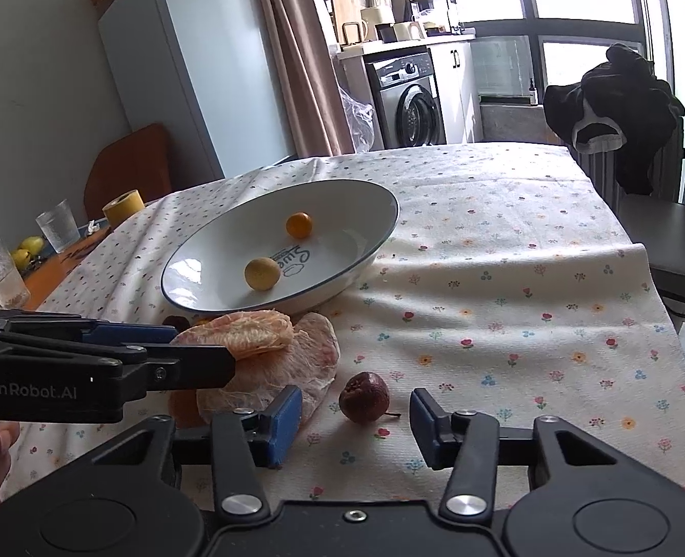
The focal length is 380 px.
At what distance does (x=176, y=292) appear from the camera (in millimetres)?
280

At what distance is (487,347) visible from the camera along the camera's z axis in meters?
0.202

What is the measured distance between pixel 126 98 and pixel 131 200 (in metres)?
0.909

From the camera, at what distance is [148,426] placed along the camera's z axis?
0.262 ft

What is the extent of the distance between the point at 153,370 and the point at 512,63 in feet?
9.742

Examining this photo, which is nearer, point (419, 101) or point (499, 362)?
point (499, 362)

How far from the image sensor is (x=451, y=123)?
217.5 centimetres

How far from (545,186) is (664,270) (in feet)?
1.832

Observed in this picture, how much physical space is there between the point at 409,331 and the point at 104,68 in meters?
1.597

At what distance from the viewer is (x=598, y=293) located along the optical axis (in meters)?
0.209

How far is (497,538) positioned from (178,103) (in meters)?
1.281

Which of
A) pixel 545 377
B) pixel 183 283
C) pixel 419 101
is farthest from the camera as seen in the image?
pixel 419 101

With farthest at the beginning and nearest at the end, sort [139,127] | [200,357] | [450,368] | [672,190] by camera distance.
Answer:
[139,127] → [672,190] → [450,368] → [200,357]

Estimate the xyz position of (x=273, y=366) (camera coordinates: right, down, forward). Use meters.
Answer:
(-0.036, 0.044, 0.190)

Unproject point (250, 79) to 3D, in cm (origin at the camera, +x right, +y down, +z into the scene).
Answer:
(-30.6, -66.5, 112.7)

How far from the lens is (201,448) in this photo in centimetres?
8.3

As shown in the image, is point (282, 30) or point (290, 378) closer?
point (290, 378)

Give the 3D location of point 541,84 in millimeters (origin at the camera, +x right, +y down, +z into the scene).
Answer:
(1378, -1392, 2187)

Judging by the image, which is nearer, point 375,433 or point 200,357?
point 200,357

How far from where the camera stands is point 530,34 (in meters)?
2.003

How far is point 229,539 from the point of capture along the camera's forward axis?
1.81 inches

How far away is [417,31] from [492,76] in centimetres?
96.7

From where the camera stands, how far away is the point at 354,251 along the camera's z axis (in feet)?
1.013
